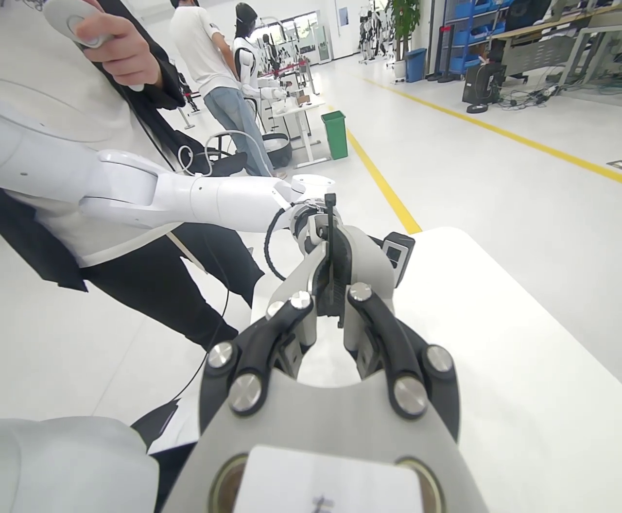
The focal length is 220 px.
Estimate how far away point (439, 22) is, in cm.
412.2
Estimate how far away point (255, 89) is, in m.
2.386
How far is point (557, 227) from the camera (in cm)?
139.0
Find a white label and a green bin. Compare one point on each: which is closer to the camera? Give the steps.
White label: at (282, 480), depth ≈ 4.7 cm
Green bin: at (333, 120), depth ≈ 245.3 cm
Depths: 4.7 < 245.3
Answer: white label
